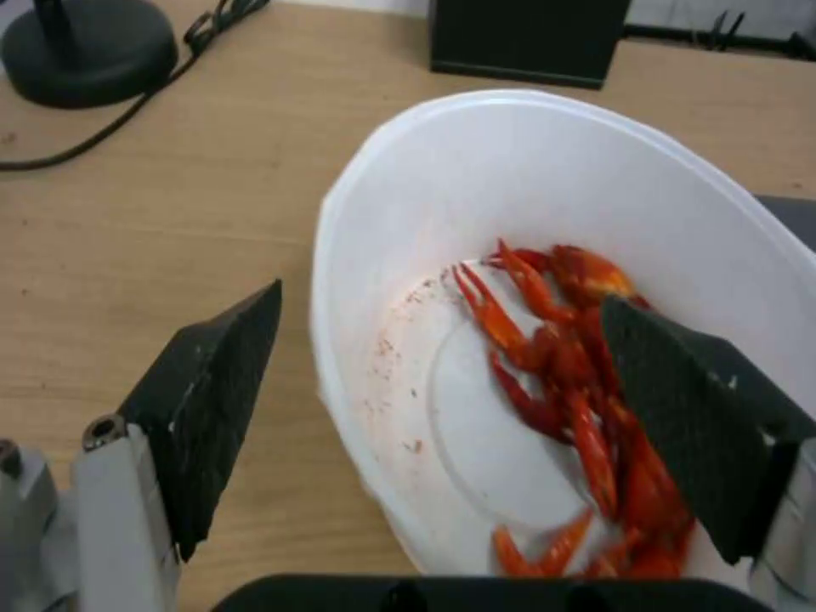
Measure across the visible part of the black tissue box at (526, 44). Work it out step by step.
Real size ≈ 20.2 cm
Endpoints: (430, 44), (615, 44)
Size in the image = 615 - 430 = 185 px
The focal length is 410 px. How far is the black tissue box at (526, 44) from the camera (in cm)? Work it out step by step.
Distance from the camera = focal length × real size / size in the image = 410 × 20.2 / 185 = 44.8 cm
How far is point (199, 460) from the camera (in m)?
0.086
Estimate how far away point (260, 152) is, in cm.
39.1
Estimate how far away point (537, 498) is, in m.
0.229
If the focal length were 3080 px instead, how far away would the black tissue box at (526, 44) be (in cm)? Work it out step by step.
Distance from the camera = focal length × real size / size in the image = 3080 × 20.2 / 185 = 336.3 cm
